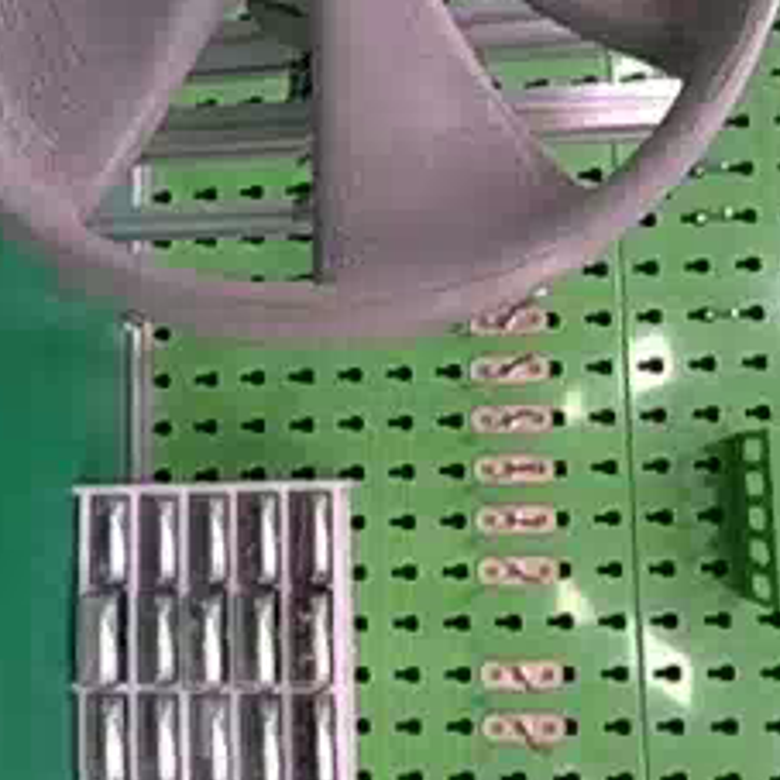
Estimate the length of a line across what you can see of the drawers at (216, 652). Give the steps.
Actual size ≈ 21.8 cm
Edges: (73, 652), (348, 652)
Apparent size = 348 - 73 = 275 px
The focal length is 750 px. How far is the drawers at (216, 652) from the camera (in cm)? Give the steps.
Distance = focal length * actual size / apparent size = 750 * 21.8 / 275 = 59.5 cm
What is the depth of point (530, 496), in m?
0.72
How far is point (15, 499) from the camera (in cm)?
52.3
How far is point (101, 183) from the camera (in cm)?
23.5
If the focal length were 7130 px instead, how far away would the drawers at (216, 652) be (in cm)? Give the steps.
Distance = focal length * actual size / apparent size = 7130 * 21.8 / 275 = 565.2 cm
